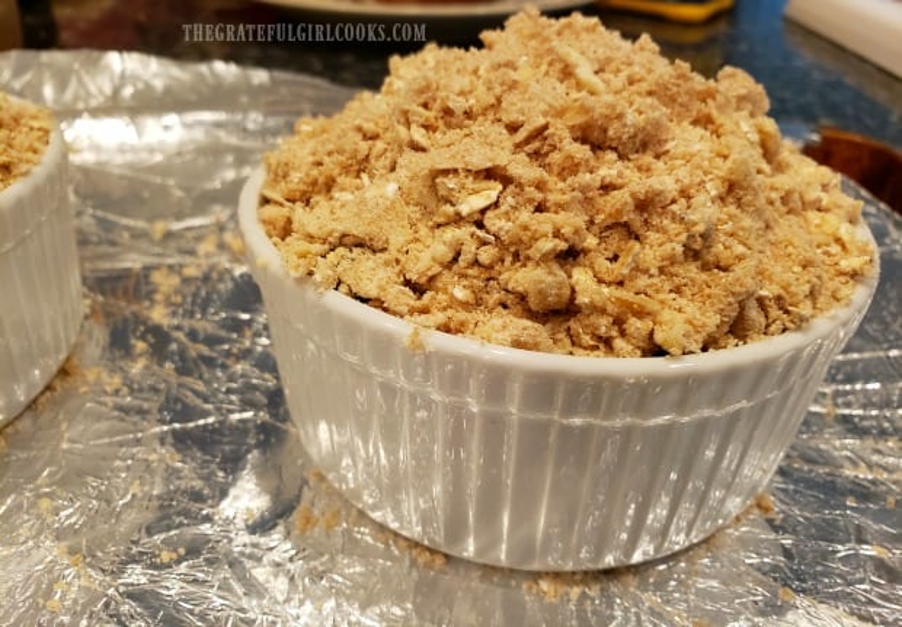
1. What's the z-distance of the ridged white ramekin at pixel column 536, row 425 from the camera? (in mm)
202 mm.
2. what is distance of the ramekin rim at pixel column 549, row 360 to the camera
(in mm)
194 mm.
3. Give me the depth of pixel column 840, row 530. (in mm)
243 mm.
